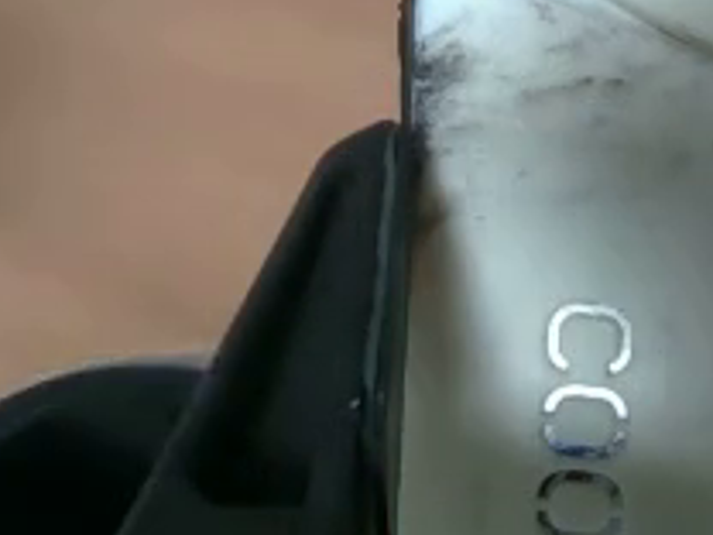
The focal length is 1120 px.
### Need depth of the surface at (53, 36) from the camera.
about 28.0 inches

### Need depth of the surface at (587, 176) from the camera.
about 4.6 inches

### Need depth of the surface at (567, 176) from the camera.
about 4.6 inches

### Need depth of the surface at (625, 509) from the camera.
about 4.5 inches

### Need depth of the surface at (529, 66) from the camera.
about 4.6 inches

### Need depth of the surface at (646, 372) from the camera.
about 4.5 inches

